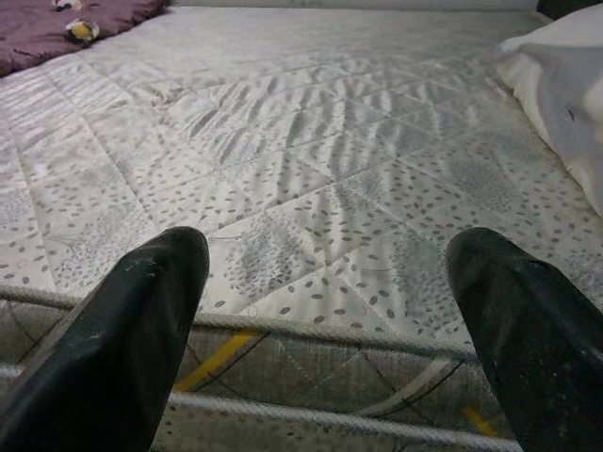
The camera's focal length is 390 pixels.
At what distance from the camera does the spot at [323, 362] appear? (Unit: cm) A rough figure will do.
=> It's roughly 27 cm from the lens.
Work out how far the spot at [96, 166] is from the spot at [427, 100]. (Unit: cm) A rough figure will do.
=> Approximately 50 cm.
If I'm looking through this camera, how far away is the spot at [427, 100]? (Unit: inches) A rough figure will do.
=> The depth is 24 in.
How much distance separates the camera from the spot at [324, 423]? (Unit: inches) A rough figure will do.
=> It's 11 in away.
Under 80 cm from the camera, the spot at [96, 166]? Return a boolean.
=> True
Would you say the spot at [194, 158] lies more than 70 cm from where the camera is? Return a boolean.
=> False
